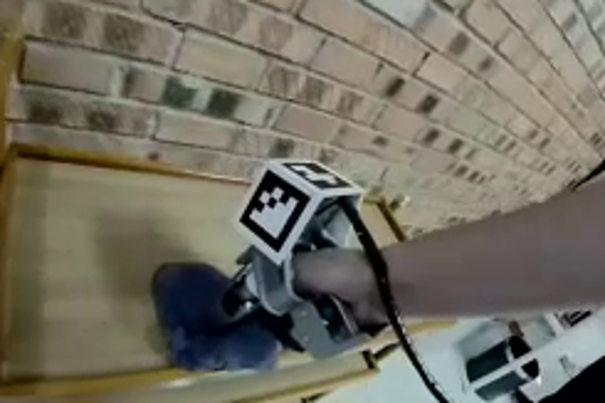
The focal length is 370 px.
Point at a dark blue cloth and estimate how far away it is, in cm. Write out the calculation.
Location: (201, 342)
Edge pixels: (216, 270), (216, 369)
Apparent span = 369 - 270 = 99 px
Physical span ≈ 10.0 cm
Depth = focal length * physical span / apparent span = 370 * 10.0 / 99 = 37.4 cm
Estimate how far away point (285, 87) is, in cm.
53.3
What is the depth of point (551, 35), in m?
0.617
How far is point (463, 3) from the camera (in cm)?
50.3
